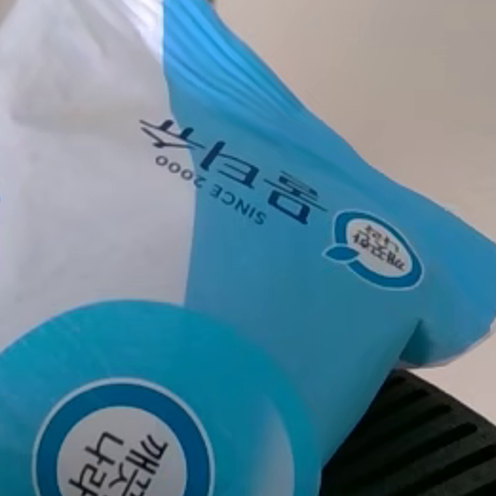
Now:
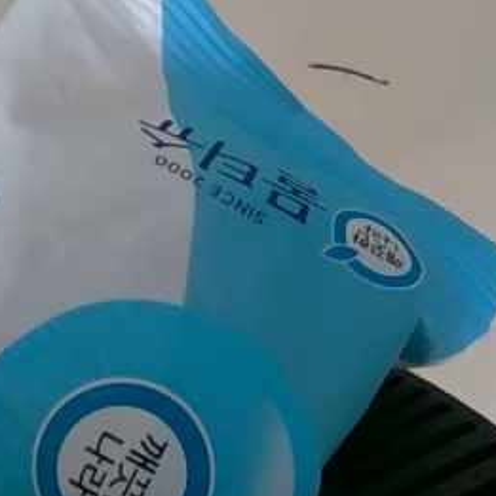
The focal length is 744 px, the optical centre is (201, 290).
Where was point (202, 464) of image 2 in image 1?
moved
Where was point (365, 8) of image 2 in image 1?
out of view
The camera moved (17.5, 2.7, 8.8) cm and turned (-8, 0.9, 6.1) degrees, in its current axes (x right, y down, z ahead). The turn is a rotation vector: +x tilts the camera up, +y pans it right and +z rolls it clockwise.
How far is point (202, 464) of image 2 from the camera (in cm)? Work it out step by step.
Match in image 1: it moved, so can't triangulate
Estimated depth ≈ 8.3 cm
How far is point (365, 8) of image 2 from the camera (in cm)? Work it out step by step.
Match in image 1: out of view, so can't triangulate
Estimated depth ≈ 20.4 cm
